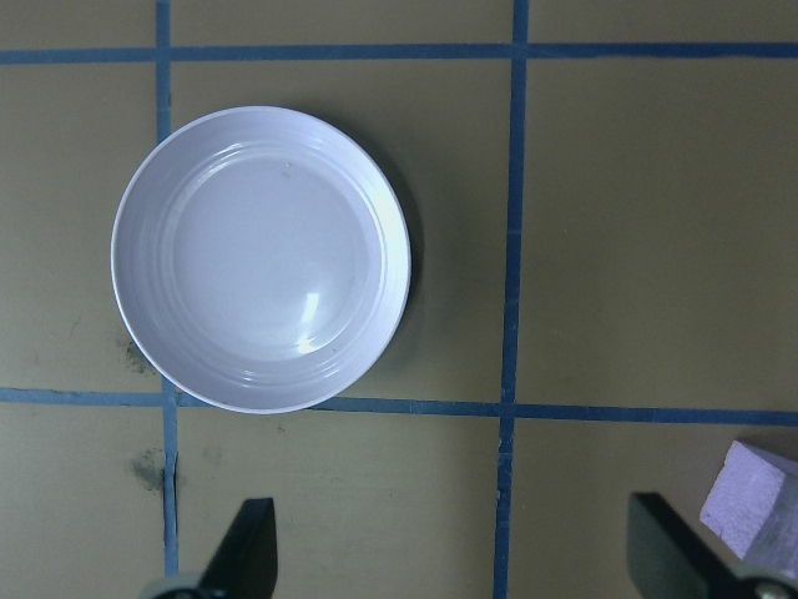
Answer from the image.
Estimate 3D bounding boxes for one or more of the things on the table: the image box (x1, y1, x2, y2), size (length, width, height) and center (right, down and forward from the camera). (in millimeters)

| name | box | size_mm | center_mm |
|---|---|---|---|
| white plate | [111, 106, 410, 413] | [195, 194, 23] | [-92, -25, 392] |

